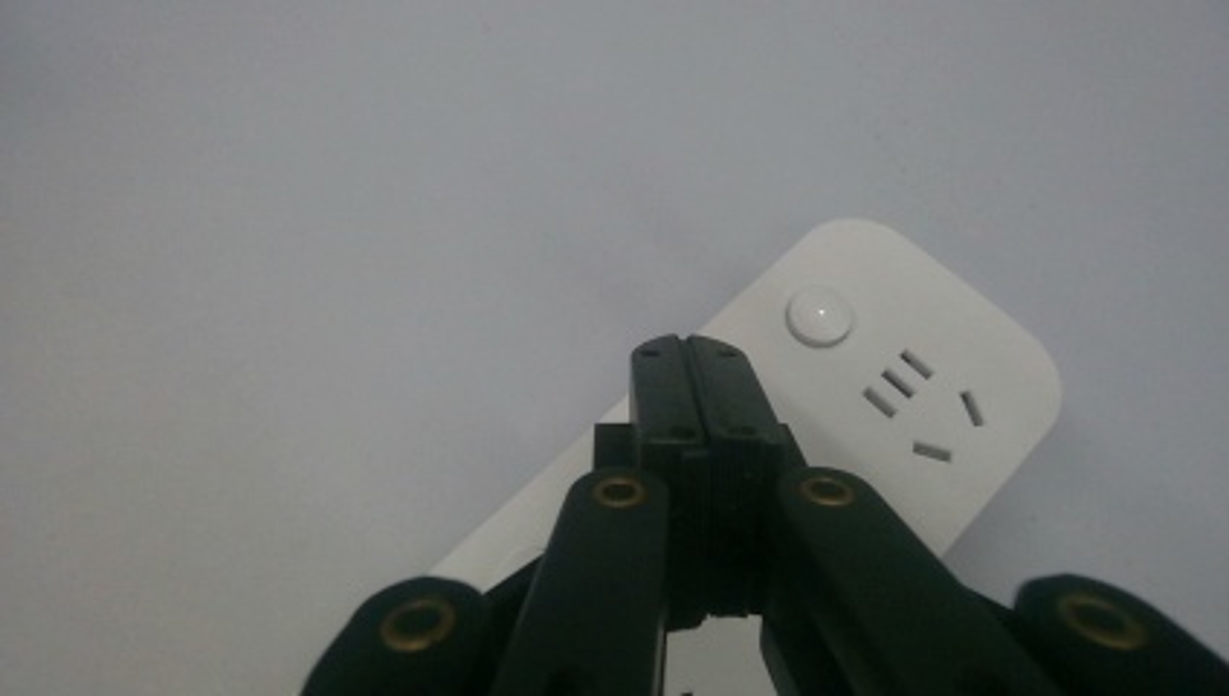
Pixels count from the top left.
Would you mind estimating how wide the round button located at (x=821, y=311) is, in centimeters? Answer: ~1.5 centimeters
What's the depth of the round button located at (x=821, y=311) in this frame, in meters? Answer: ~0.141 meters
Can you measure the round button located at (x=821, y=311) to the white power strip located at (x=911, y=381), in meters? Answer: ~0.024 meters
